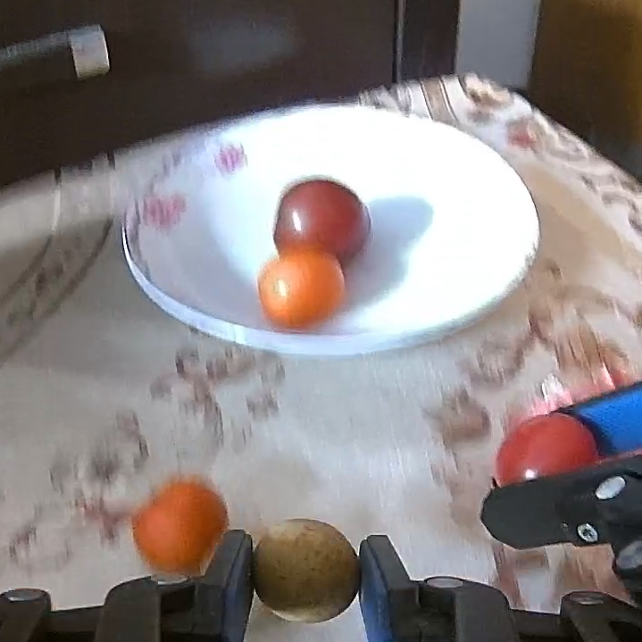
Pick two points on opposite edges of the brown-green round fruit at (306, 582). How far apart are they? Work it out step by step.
Physical size ~ 2.4 cm
Opposite edges: (306, 519), (306, 621)
Size in the image = 621 - 519 = 102 px
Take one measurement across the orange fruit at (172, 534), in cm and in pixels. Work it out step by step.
Physical size ~ 3.1 cm
Opposite edges: (148, 561), (215, 490)
Size in the image = sqrt((215 - 148)**2 + (561 - 490)**2) = 98 px
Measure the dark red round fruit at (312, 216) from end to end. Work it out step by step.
Physical size ~ 4.0 cm
Opposite edges: (278, 212), (370, 225)
Size in the image = sqrt((370 - 278)**2 + (225 - 212)**2) = 93 px
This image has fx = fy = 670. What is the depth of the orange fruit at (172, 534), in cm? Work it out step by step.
Distance = focal length * physical size / size in the image = 670 * 3.1 / 98 = 21.2 cm
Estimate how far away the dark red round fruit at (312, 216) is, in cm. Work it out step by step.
Distance = focal length * physical size / size in the image = 670 * 4.0 / 93 = 28.8 cm
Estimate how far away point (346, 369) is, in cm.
27.0
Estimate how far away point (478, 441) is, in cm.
24.3
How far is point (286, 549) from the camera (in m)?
0.145
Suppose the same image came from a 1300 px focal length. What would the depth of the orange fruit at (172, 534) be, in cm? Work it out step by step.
Distance = focal length * physical size / size in the image = 1300 * 3.1 / 98 = 41.1 cm
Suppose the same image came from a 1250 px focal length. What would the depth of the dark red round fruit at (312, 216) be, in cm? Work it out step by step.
Distance = focal length * physical size / size in the image = 1250 * 4.0 / 93 = 53.8 cm
